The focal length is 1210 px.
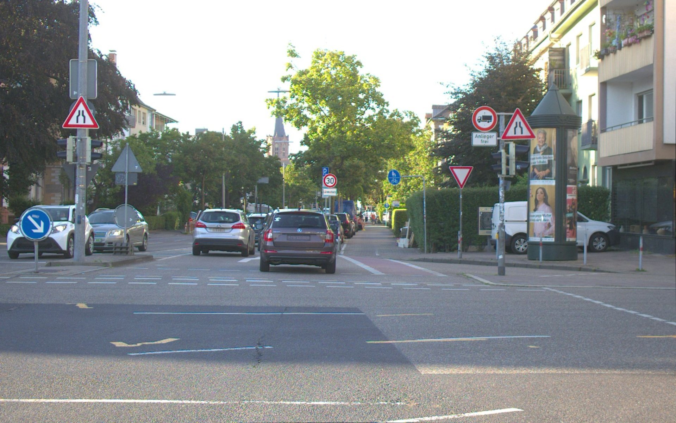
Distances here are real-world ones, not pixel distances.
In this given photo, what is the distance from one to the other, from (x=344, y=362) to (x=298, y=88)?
186ft

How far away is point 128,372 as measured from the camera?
992 cm

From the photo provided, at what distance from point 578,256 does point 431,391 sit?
92.9 ft

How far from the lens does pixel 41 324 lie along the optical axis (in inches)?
539

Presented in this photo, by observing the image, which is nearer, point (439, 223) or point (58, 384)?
point (58, 384)

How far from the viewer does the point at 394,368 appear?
10.4 meters

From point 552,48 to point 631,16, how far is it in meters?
21.6

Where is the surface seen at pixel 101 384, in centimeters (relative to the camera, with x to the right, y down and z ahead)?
(-178, 133, 916)

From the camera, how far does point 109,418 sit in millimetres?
7859

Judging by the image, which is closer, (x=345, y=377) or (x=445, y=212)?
(x=345, y=377)

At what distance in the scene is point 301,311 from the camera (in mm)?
16149

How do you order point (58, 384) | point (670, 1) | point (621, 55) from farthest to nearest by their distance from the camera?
point (621, 55), point (670, 1), point (58, 384)

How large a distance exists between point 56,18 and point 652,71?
30678 millimetres

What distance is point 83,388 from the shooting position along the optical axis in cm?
911

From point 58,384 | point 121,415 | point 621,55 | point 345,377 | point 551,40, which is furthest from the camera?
point 551,40

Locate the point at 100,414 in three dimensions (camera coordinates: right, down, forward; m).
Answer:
(-1.55, 1.35, 7.94)

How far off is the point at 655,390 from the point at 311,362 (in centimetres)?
312

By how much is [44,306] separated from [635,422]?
33.4 feet

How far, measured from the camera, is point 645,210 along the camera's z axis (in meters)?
45.2

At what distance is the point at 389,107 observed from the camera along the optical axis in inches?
2620

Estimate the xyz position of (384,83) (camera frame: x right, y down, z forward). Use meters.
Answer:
(2.56, -6.47, 63.56)

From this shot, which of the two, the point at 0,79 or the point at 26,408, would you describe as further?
the point at 0,79

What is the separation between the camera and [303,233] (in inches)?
1040
